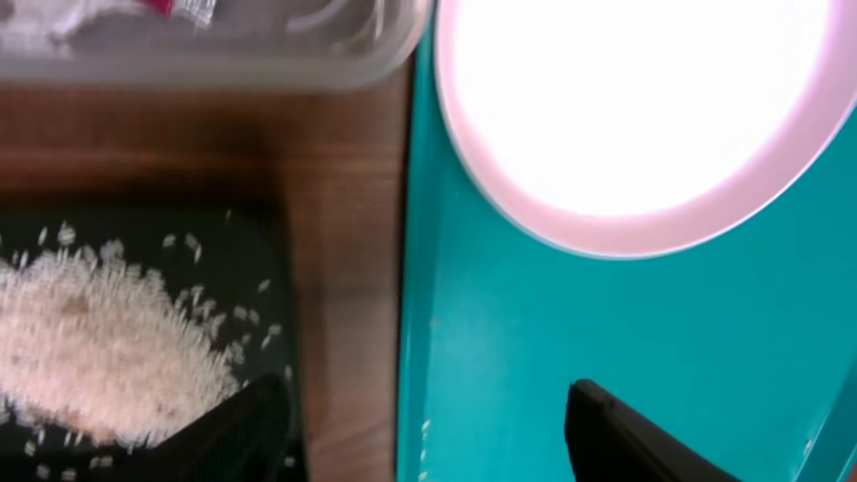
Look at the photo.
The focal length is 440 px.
Input: How far to go forward till I'm level with the teal tray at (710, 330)?
A) 0.135 metres B) 0.055 metres C) 0.086 metres D) 0.213 metres
Output: A)
Input: Test item: indicate whether the teal tray is located left or right of the gripper.
A) right B) left
Output: A)
